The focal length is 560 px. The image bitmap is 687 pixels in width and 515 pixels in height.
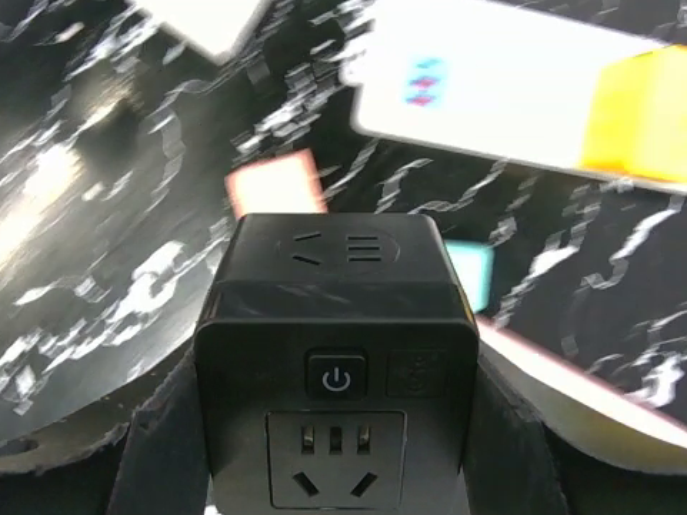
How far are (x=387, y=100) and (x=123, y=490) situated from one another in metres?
0.271

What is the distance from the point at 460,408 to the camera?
0.116 meters

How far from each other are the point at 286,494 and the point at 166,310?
9.52 inches

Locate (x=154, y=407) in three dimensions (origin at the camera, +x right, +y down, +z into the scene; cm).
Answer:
(-3.2, 2.5, 9.3)

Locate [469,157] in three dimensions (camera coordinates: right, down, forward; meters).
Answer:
(0.079, -0.063, 0.352)

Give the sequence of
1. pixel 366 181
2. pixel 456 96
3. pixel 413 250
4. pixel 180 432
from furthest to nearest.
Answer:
pixel 366 181
pixel 456 96
pixel 413 250
pixel 180 432

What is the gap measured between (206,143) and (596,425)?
294 millimetres

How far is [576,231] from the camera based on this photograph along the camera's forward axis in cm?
36.6

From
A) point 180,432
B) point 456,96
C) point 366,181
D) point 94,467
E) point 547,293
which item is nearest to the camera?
point 94,467

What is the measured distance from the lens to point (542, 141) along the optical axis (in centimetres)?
32.5

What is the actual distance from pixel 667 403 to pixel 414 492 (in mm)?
346

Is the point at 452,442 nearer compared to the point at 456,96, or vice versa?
the point at 452,442

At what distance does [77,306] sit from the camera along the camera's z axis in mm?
339

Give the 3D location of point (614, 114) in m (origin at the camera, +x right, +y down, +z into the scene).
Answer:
(0.144, -0.076, 0.296)

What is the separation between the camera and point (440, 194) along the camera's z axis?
0.353m

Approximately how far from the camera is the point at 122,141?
329 mm

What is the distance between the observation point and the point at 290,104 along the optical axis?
1.103 ft

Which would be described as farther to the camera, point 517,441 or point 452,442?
point 452,442

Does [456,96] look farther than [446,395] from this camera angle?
Yes

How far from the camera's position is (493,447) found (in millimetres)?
105

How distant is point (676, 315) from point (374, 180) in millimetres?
231

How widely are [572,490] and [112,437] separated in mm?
63

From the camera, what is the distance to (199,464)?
4.64 inches
